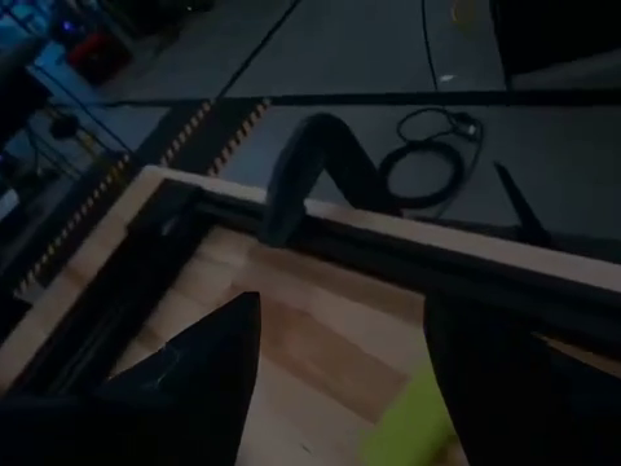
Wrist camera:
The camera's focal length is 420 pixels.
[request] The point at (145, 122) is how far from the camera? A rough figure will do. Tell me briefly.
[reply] Estimated at 10 feet.
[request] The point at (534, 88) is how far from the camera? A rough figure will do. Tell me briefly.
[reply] Estimated at 5 feet.
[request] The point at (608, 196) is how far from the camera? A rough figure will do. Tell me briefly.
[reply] Estimated at 3 feet.
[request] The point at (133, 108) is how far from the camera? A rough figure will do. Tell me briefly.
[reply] Estimated at 11 feet.
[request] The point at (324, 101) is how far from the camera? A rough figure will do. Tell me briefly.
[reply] Estimated at 7 feet.
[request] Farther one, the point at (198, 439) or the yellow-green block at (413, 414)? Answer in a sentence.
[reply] The yellow-green block at (413, 414) is the more distant one.
